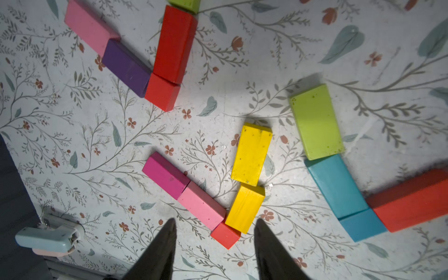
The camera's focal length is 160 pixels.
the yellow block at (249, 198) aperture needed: 29 mm
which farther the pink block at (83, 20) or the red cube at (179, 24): The pink block
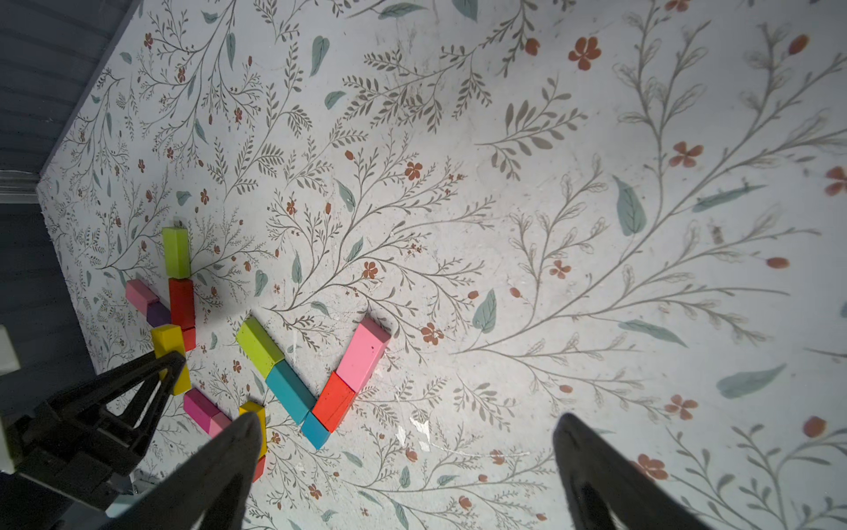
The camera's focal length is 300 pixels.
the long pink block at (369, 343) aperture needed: 31 mm
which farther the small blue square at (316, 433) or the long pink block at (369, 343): The small blue square
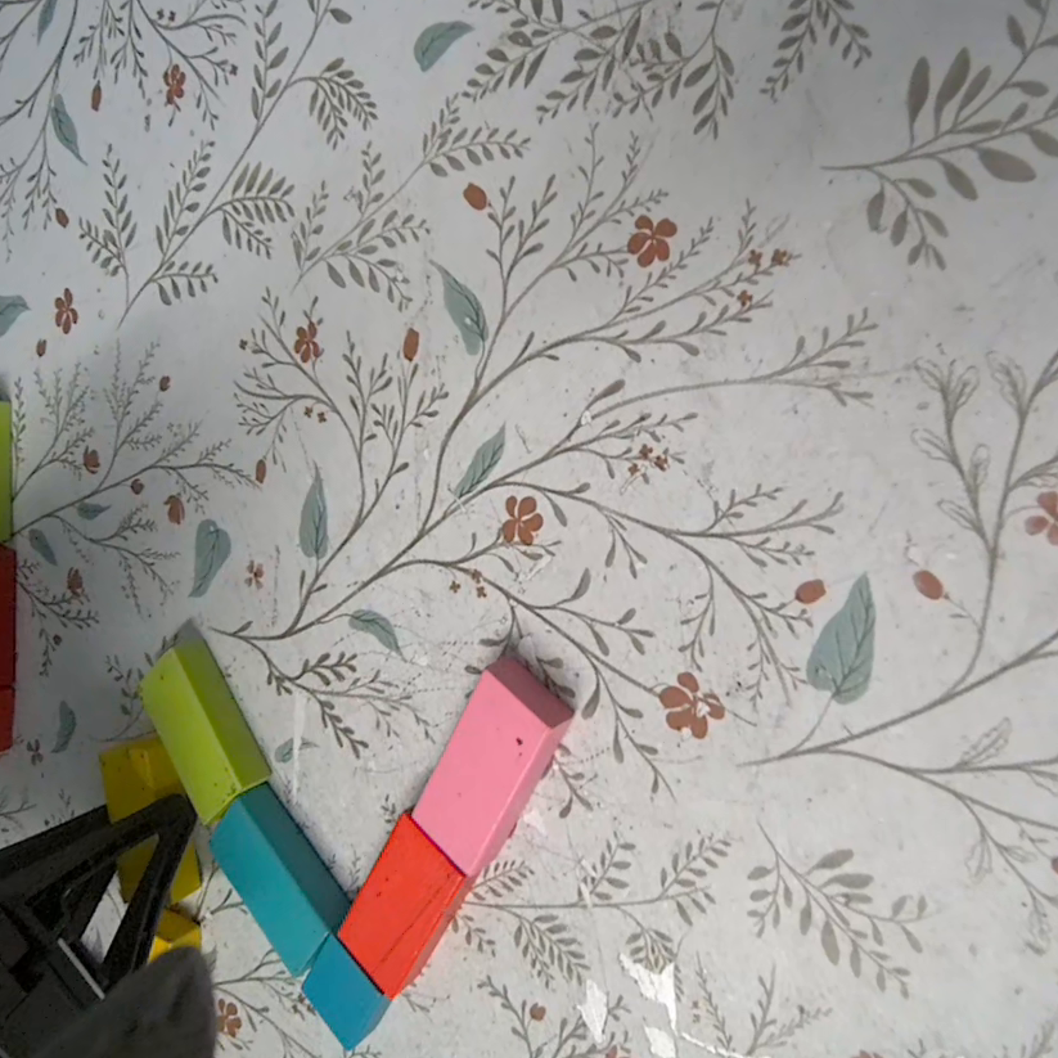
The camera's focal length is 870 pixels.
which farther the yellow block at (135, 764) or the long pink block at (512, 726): The yellow block
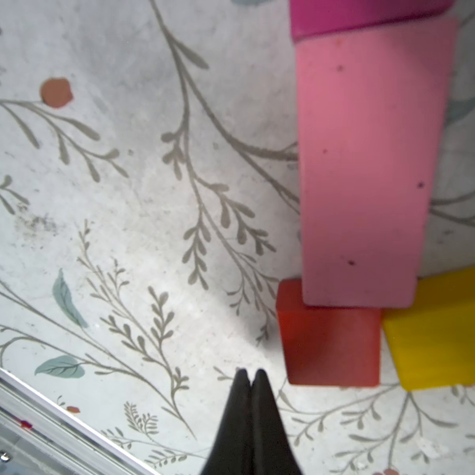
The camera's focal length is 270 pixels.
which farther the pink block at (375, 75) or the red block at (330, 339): The red block
